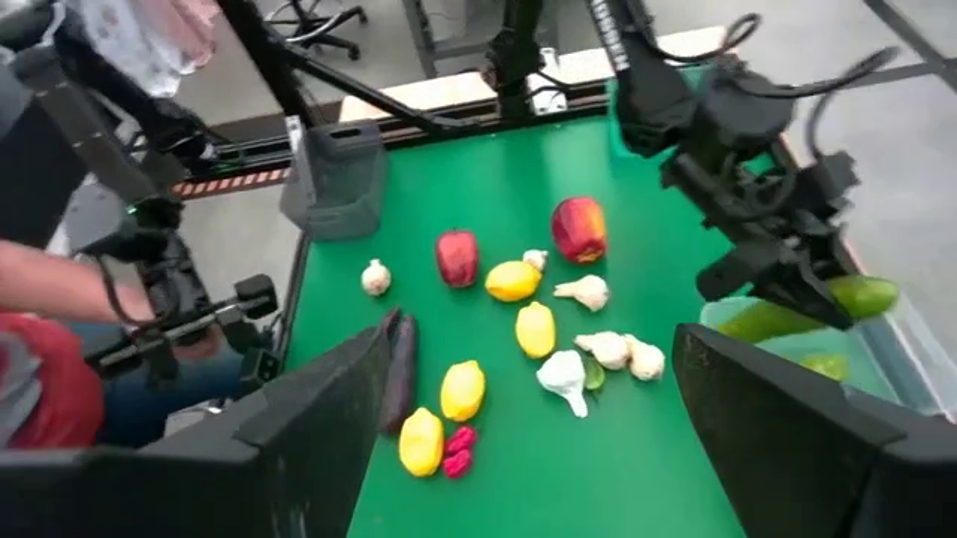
In the photo, does the cucumber at [859, 293] appear to the left of the hand? nope
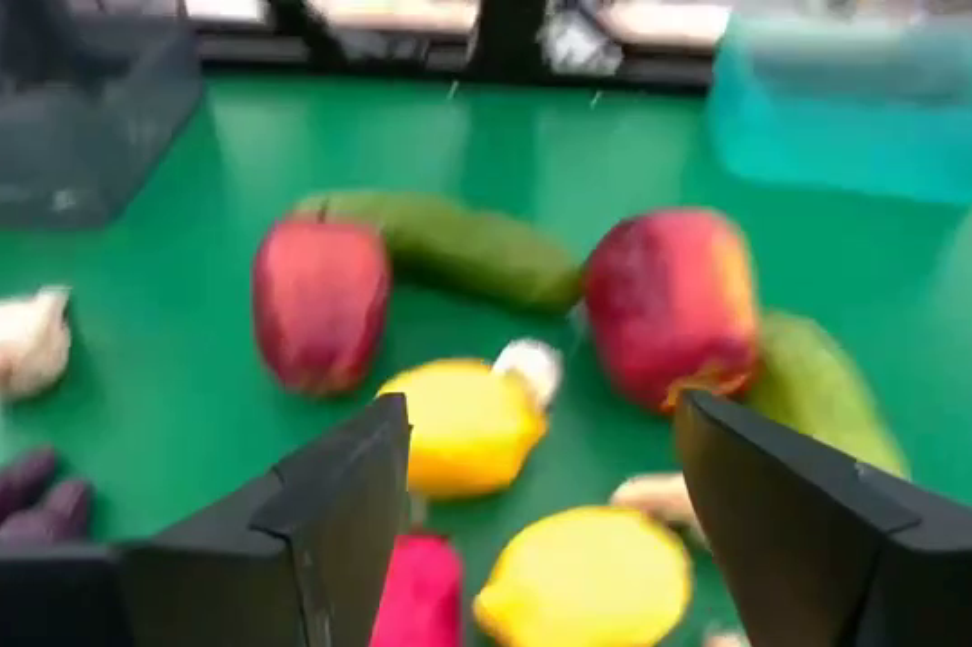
In the photo, does the green cucumber at [452, 244] appear to the left of the hand? yep
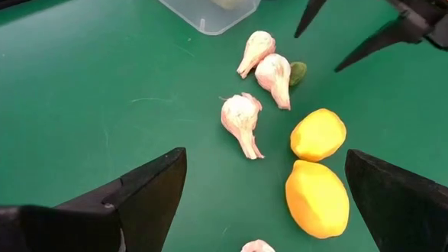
In the photo, does the lemons at [317, 168] appear to the left of the hand? nope
